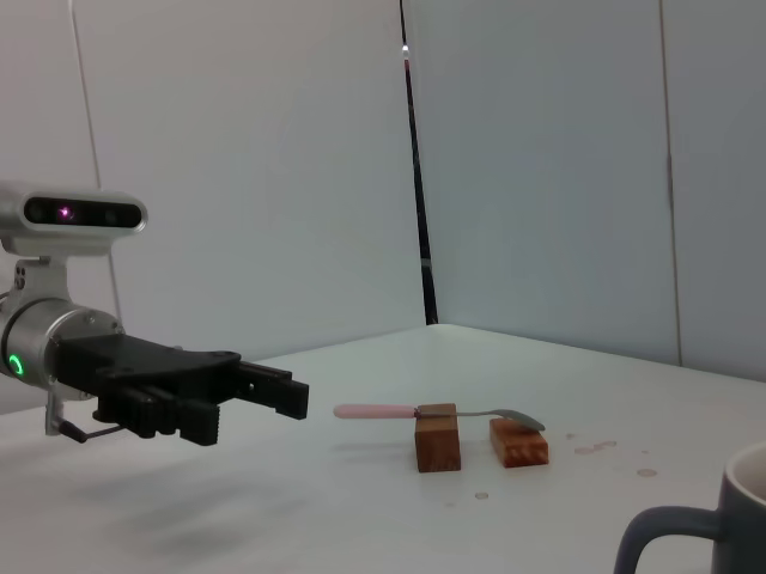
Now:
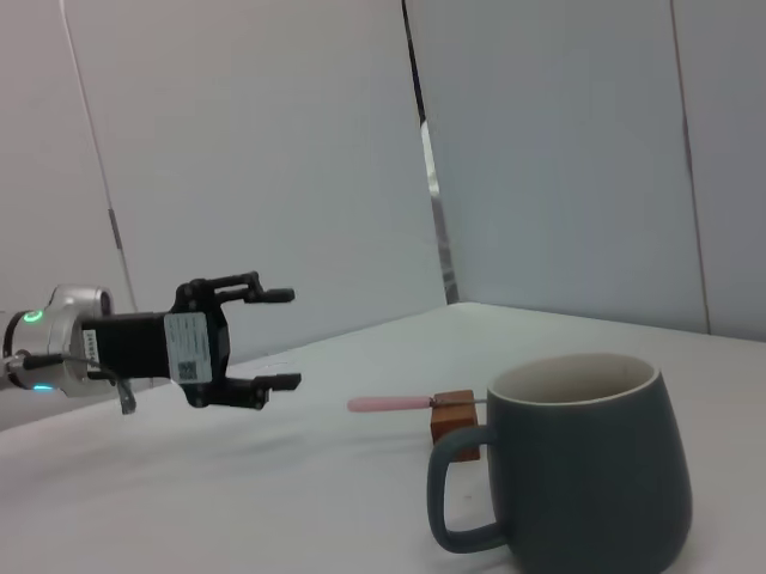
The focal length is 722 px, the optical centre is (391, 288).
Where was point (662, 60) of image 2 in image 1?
[653, 102]
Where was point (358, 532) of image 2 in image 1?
[346, 532]
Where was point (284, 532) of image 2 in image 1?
[271, 529]
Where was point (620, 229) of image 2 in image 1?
[603, 260]
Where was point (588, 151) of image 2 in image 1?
[576, 184]
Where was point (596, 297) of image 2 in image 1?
[575, 325]
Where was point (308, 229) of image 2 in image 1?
[297, 240]
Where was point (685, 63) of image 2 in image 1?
[675, 107]
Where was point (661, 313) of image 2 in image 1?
[637, 345]
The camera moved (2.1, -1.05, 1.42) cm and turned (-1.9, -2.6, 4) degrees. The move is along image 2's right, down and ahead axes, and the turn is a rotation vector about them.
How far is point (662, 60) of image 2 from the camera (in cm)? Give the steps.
Match in image 1: (653, 102)
Lens distortion: small
Corrected for the turn = (653, 102) rotated by (1.9, 2.6, -4) degrees = (679, 53)
Disparity in x = 679 − 662 = 17 px
Pixels from centre = 679 − 391 = 288 px
Depth = (focal length × move right − pixels from centre × move ahead) ÷ disparity = (722 × 2.1 − 288 × 1.42) ÷ 17 = (1516.2 − 408.96) ÷ 17 = 1107.24 ÷ 17 = 65.1 cm
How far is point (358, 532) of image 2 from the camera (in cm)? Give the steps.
Match in image 1: (346, 532)
Lens distortion: small
Corrected for the turn = (346, 532) rotated by (1.9, 2.6, -4) degrees = (395, 507)
Disparity in x = 395 − 358 = 37 px
Pixels from centre = 395 − 391 = 4 px
Depth = (focal length × move right − pixels from centre × move ahead) ÷ disparity = (722 × 2.1 − 4 × 1.42) ÷ 37 = (1516.2 − 5.68) ÷ 37 = 1510.52 ÷ 37 = 40.8 cm
